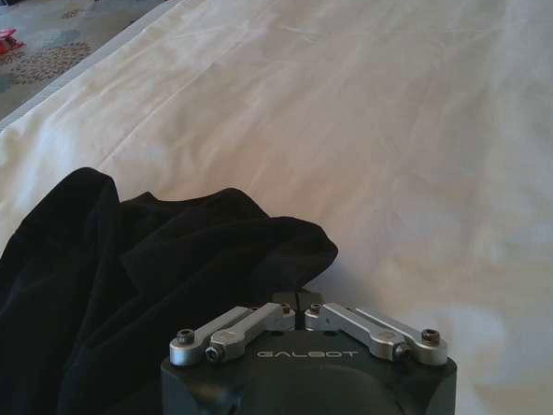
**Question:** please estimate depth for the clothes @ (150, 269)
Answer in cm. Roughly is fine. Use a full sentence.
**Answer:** Measured from the camera, the clothes @ (150, 269) is 24 centimetres away.

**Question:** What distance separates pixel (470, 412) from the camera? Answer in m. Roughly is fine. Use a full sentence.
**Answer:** Pixel (470, 412) lies at roughly 0.21 metres from the camera.

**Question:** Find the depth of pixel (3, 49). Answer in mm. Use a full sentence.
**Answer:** The distance from the camera to pixel (3, 49) is 2798 millimetres.

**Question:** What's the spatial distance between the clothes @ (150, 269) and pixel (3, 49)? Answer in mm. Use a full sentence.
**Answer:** The clothes @ (150, 269) and pixel (3, 49) sit about 3479 millimetres from each other.

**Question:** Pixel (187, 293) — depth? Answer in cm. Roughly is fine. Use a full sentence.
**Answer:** Along the camera's viewing axis, pixel (187, 293) is 23 centimetres out.

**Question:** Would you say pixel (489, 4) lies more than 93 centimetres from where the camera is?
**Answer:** no

